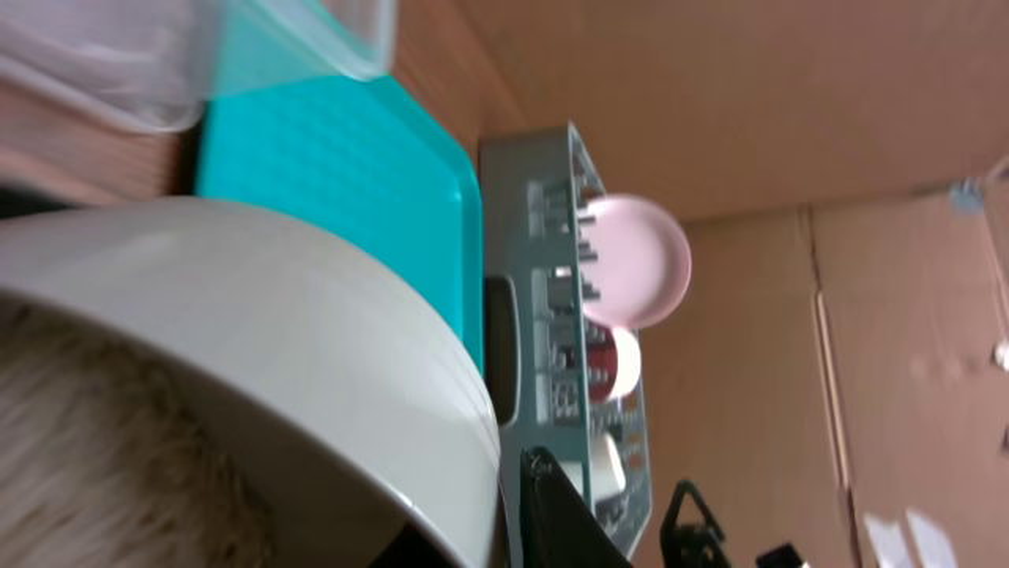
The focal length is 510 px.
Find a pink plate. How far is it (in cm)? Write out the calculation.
Pixel: (639, 273)
Opposite edges: (635, 198), (635, 327)
Apparent span = 327 - 198 = 129 px
Actual span ~ 18.1 cm
Distance = focal length * actual span / apparent span = 510 * 18.1 / 129 = 71.6 cm
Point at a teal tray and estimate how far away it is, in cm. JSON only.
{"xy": [327, 150], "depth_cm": 31.5}
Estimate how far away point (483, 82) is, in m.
0.598
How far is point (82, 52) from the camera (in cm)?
18.5
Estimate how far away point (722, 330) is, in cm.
112.0
